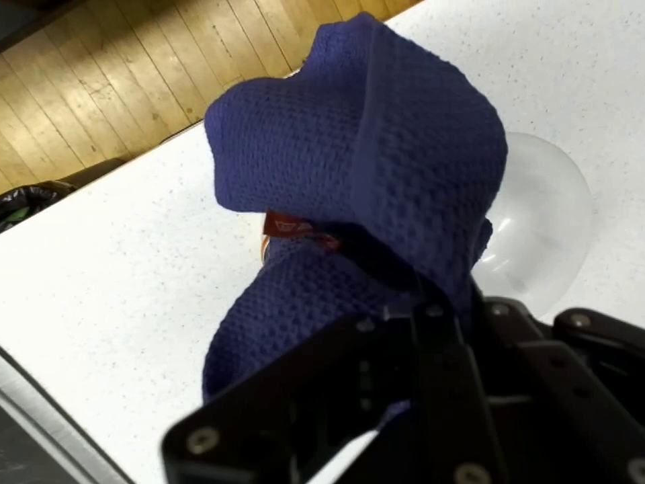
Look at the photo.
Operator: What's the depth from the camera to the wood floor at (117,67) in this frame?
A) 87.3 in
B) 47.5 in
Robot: B) 47.5 in
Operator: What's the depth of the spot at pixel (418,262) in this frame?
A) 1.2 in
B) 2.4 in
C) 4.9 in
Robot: C) 4.9 in
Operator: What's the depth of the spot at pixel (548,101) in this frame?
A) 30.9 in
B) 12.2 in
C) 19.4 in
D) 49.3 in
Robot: C) 19.4 in
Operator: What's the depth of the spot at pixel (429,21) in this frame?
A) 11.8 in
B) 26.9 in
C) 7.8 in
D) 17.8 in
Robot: D) 17.8 in
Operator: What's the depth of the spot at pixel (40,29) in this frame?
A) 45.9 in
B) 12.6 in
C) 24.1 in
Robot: A) 45.9 in
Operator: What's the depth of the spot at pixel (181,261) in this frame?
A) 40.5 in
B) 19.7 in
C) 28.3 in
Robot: B) 19.7 in
